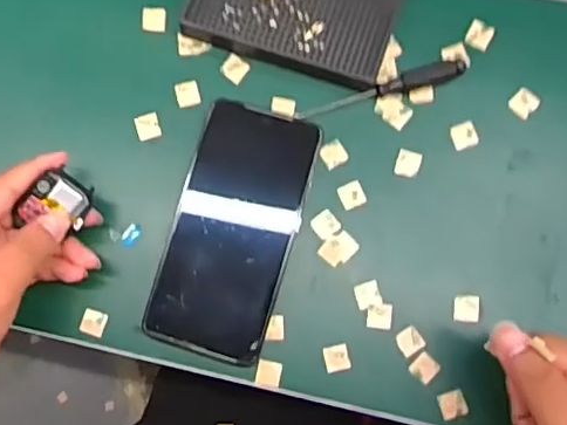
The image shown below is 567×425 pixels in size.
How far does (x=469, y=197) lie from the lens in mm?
447

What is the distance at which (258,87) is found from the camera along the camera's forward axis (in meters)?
0.450

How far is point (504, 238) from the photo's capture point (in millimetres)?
444

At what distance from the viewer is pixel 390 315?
42.8cm

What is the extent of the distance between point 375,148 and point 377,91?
3.7cm

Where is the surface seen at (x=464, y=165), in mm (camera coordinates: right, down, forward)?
(120, -31, 448)

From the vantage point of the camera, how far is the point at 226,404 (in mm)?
596

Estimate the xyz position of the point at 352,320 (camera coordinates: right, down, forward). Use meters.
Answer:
(0.044, 0.070, 0.428)

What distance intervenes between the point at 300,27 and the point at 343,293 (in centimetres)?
17.9

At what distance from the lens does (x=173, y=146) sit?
0.440 metres

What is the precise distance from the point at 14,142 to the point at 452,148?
11.85 inches

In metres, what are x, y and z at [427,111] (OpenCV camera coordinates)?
(0.096, -0.068, 0.452)

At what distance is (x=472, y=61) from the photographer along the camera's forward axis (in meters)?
0.453

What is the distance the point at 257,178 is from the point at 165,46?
0.115 m

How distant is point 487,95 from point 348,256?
14.5cm

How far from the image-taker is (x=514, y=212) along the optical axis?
0.445 m

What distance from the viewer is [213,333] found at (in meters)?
0.415

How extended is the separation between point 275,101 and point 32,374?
87.8cm
